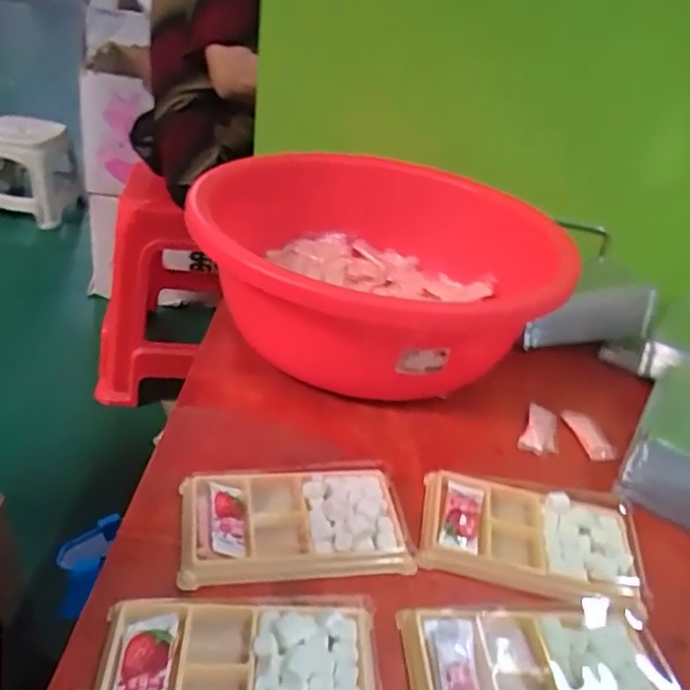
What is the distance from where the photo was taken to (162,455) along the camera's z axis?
46.9cm

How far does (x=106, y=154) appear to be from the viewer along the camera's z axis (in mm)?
1640

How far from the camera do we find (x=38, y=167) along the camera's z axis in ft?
6.759

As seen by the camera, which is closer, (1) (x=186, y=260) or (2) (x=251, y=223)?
(2) (x=251, y=223)

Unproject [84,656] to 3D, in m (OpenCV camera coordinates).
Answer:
(-0.132, 0.158, 0.329)

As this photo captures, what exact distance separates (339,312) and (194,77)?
873mm

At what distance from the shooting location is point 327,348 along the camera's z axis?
0.473 m

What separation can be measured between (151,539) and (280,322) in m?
0.175

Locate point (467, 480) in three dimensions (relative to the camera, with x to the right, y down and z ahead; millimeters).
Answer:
(86, 95, 453)

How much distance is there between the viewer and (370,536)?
0.400 meters

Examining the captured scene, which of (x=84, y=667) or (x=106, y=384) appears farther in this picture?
(x=106, y=384)

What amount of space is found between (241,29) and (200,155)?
0.315 metres

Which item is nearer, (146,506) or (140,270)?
(146,506)

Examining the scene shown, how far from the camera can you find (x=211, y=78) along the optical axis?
43.45 inches

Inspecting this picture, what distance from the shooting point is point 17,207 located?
2107 mm

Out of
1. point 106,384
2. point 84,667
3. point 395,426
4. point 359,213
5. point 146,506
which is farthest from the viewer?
point 106,384

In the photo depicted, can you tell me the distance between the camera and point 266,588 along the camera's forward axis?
374 millimetres

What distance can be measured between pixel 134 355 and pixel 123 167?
50.7 cm

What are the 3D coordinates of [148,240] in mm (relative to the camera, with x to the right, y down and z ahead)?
(-386, -205, 1272)

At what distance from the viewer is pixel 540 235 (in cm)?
59.0

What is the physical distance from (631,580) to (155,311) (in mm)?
1611

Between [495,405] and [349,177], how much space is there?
0.276 meters

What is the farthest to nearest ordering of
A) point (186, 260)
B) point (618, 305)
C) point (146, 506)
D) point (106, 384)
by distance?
point (186, 260) > point (106, 384) > point (618, 305) > point (146, 506)
